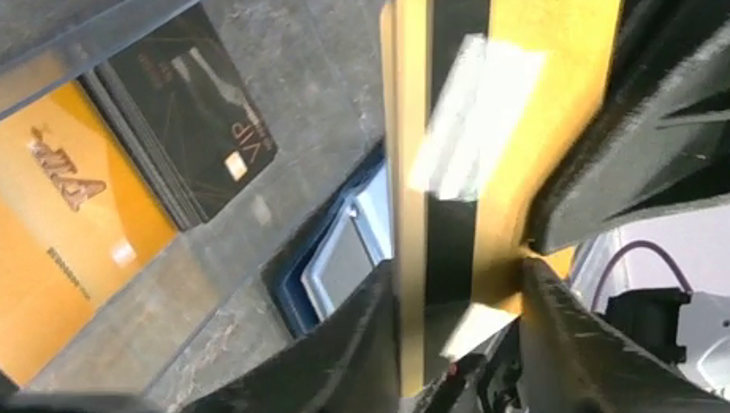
The direct distance between the surface at column 160, row 252 and the surface at column 452, row 108 works out to 222 mm.
The surface at column 452, row 108 has a depth from the camera of 109 mm.
Depth comparison of the surface at column 160, row 252 and the surface at column 445, row 317: the farther is the surface at column 160, row 252.
